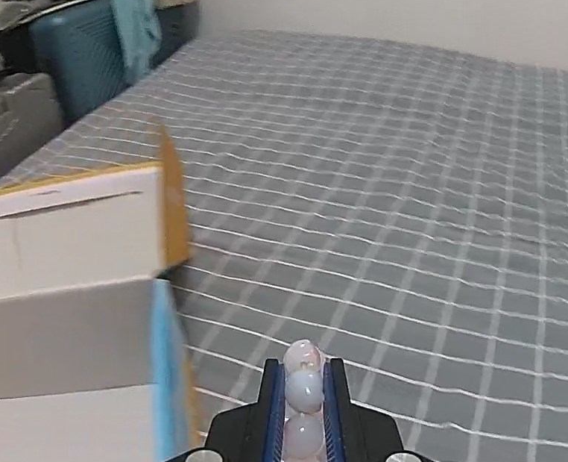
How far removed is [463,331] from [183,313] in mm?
278

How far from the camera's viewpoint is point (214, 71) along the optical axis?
1.06 meters

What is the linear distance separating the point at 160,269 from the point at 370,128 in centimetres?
57.7

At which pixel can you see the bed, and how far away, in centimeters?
(519, 261), 49.1 centimeters

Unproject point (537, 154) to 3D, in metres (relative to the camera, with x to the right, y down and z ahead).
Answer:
(0.432, -0.137, 0.694)

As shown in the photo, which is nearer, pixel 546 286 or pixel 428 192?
pixel 546 286

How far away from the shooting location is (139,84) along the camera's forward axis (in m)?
1.06

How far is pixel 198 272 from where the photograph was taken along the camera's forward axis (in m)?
0.51

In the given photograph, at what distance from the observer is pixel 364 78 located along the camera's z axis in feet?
3.07

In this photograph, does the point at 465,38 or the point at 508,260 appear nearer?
the point at 508,260

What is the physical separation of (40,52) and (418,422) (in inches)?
41.71

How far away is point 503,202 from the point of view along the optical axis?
0.59m

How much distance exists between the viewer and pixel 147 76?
42.78 inches

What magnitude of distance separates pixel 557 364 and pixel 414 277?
0.18 m

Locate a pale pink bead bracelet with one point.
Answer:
[303, 447]

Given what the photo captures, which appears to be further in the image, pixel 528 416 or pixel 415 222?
pixel 415 222

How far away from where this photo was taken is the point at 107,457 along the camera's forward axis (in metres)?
0.32

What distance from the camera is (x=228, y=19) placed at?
1.23 m

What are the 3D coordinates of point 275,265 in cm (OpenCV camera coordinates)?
(-1.0, 3.8, 51.1)
